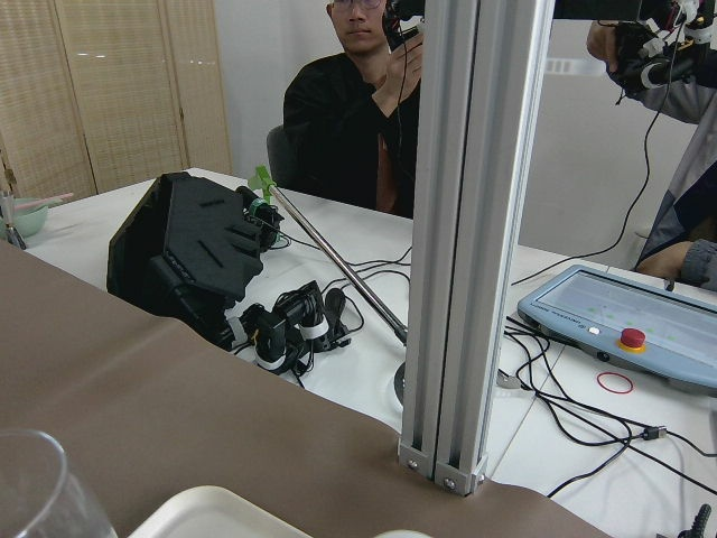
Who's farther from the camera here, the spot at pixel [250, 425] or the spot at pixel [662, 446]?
The spot at pixel [662, 446].
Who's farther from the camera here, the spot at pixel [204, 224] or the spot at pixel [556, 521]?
The spot at pixel [204, 224].
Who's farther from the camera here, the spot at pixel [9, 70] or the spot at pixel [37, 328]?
The spot at pixel [9, 70].
